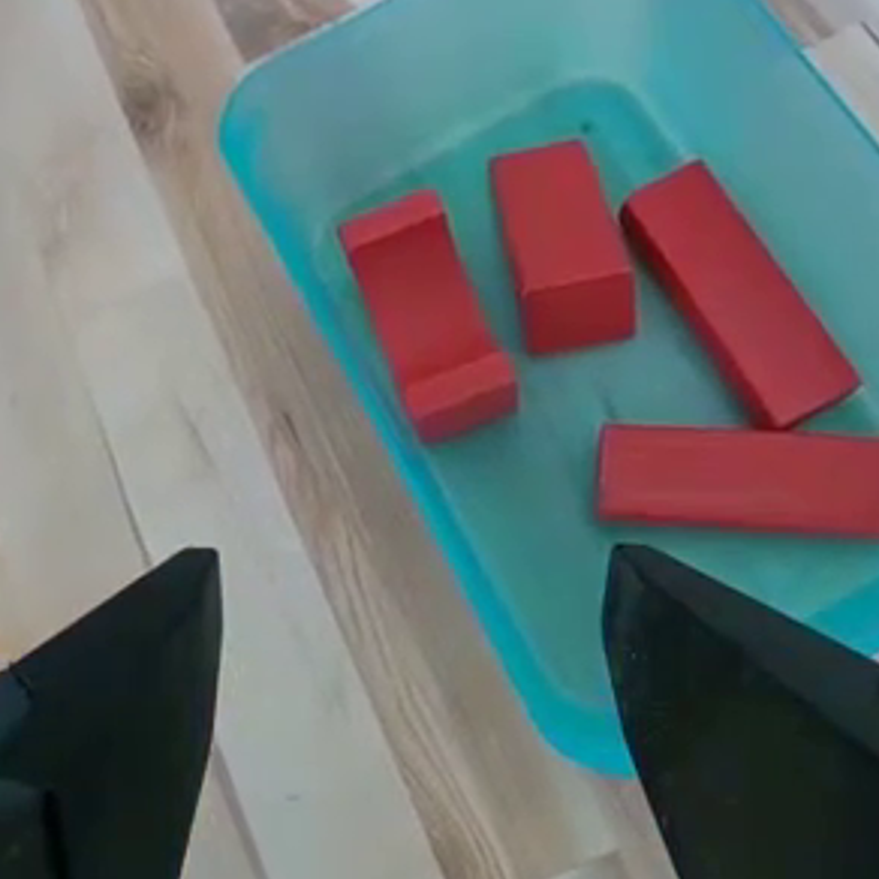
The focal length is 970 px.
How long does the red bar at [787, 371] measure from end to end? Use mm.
Around 75 mm, longest side.

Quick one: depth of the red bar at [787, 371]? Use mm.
About 248 mm.

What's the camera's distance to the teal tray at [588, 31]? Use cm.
The camera is 28.2 cm from the teal tray at [588, 31].

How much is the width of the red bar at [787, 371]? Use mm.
My estimate is 27 mm.

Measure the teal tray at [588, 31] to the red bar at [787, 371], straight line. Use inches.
Approximately 4.5 in.

